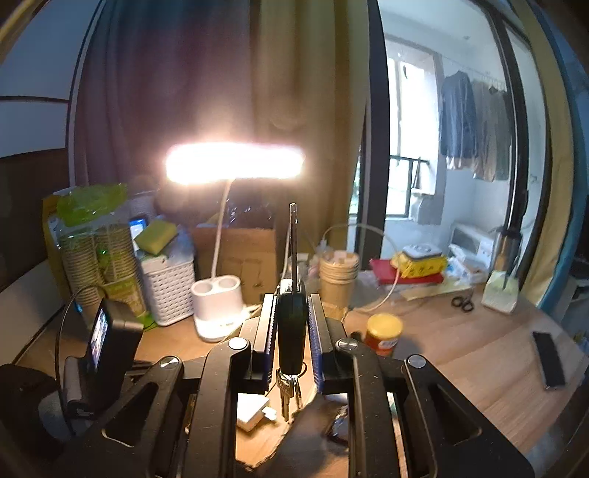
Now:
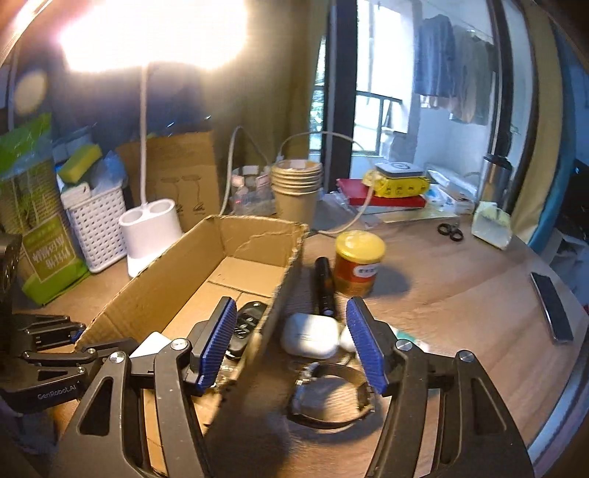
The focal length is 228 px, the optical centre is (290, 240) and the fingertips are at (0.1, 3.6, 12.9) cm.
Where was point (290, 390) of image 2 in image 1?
[329, 423]
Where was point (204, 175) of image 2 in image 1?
[264, 260]
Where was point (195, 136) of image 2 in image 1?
[260, 232]
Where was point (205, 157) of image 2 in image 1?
[267, 247]
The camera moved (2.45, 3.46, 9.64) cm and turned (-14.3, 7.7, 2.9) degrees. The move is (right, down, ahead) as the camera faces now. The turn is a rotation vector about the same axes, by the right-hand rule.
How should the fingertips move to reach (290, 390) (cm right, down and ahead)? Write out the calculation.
Same point in image 1: (329, 423)
Lens distortion: too large to triangulate
Estimated depth ~ 16.3 cm
Right of the camera ~ 0.0 cm
Down from the camera ~ 12.8 cm
From the fingertips = (right, down, depth) - fingertips = (0.0, 12.8, 16.3) - (0.1, 3.6, 12.9) = (-0.1, 9.2, 3.4) cm
Between the fingers? no
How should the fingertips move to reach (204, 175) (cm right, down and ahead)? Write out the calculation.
Same point in image 1: (264, 260)
Lens distortion: too large to triangulate
Estimated depth ~ 31.3 cm
Right of the camera ~ -12.9 cm
Down from the camera ~ -9.7 cm
From the fingertips = (right, down, depth) - fingertips = (-12.9, -9.7, 31.3) - (0.1, 3.6, 12.9) = (-13.0, -13.3, 18.4) cm
Between the fingers? no
